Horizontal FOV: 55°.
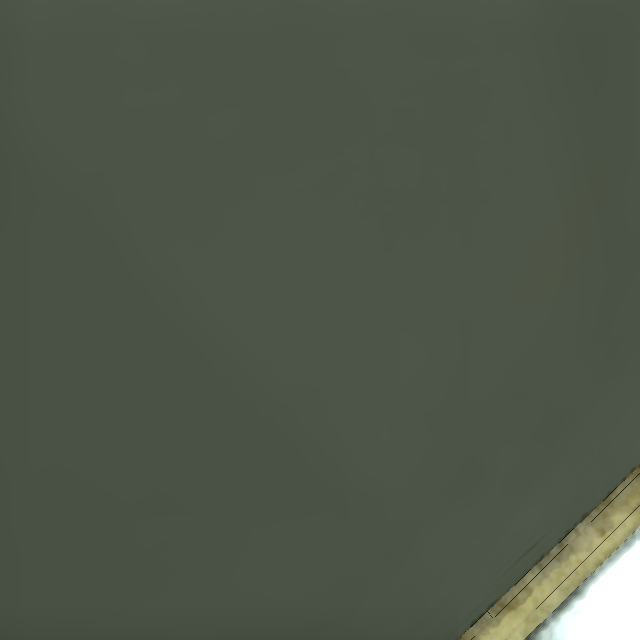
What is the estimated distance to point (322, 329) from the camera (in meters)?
0.127

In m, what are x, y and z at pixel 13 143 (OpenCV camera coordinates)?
(-0.032, -0.018, 0.063)

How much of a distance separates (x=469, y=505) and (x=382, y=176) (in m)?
0.327

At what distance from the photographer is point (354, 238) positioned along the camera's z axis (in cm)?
11.3

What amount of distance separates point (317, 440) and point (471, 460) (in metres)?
0.163

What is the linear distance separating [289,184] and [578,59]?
0.071 m

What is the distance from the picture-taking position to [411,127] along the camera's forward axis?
102 mm

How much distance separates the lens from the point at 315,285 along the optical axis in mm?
115

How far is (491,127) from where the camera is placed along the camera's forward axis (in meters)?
0.118

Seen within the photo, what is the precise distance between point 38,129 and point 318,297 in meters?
0.064

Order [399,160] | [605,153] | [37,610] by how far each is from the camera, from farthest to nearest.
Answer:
[605,153]
[37,610]
[399,160]

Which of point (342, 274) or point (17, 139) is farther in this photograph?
point (342, 274)

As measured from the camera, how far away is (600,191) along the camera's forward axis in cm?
17.6

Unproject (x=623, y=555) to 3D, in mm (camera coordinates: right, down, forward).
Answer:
(652, 506, 1307)

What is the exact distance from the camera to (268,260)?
10.1 centimetres

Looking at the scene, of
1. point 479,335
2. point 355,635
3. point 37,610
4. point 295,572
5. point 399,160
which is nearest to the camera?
point 399,160

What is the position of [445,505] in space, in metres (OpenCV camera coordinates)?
(0.070, 0.103, 0.337)

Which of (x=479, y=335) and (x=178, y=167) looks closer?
(x=178, y=167)

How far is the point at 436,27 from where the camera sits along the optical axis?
91 mm

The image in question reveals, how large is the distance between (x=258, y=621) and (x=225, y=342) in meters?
0.183

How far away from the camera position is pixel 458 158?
4.62 inches

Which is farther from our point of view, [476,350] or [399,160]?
[476,350]

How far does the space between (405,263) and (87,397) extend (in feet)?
0.229
